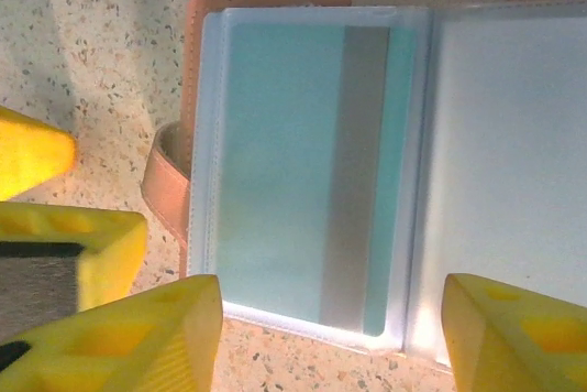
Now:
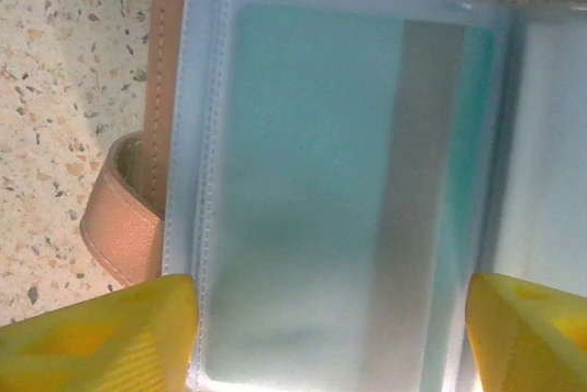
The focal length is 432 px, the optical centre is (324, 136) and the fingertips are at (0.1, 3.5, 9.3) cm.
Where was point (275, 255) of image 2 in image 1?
[260, 207]
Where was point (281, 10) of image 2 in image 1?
[260, 27]
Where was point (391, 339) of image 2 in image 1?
[342, 273]
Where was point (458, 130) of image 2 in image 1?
[390, 109]
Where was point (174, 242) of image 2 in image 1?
[196, 198]
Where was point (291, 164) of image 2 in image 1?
[270, 141]
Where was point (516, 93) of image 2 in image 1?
[435, 78]
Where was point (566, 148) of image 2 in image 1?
[474, 119]
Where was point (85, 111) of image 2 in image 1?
[148, 109]
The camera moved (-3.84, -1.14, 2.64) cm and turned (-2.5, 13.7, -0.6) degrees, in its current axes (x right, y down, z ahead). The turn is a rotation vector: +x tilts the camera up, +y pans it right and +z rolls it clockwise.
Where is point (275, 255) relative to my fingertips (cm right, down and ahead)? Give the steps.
Match in image 1: (260, 207)
Lens distortion: small
Without the rotation = (260, 207) rotated by (2.5, -13.7, 0.6) degrees = (148, 191)
Shift in x = 148 - 275 = -127 px
Pixels from centre = 148 - 324 = -176 px
Depth = (focal length * move right - pixels from centre * move ahead) / shift = (432 * (-3.84) - (-176) * 2.64) / (-127) = (-1658.88 - (-464.64)) / (-127) = -1194.24 / (-127) = 9.4 cm
Right of the camera = (x - centre x) * depth / focal length = (275 - 324) * 9.4 / 432 = -1.1 cm
Down from the camera = (y - centre y) * depth / focal length = (255 - 136) * 9.4 / 432 = 2.6 cm
From the fingertips = (right, down, depth) - fingertips = (-1.1, 2.6, 9.4) - (0.1, 3.5, 9.3) = (-1.2, -0.9, 0.1) cm
Would closing now pinch that exact spot? maybe
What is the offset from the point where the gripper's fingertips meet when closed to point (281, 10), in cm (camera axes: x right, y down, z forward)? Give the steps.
Match in image 1: (260, 27)
Lens distortion: small
Without the rotation = (260, 27) rotated by (2.5, -13.7, 0.6) degrees = (148, -3)
Shift in x = 148 - 281 = -133 px
Pixels from centre = 148 - 324 = -176 px
Depth = (focal length * move right - pixels from centre * move ahead) / shift = (432 * (-3.84) - (-176) * 2.64) / (-133) = (-1658.88 - (-464.64)) / (-133) = -1194.24 / (-133) = 9.0 cm
Right of the camera = (x - centre x) * depth / focal length = (281 - 324) * 9.0 / 432 = -0.9 cm
Down from the camera = (y - centre y) * depth / focal length = (10 - 136) * 9.0 / 432 = -2.6 cm
From the fingertips = (right, down, depth) - fingertips = (-0.9, -2.6, 9.0) - (0.1, 3.5, 9.3) = (-1.0, -6.1, -0.3) cm
Would closing now pinch that exact spot? no
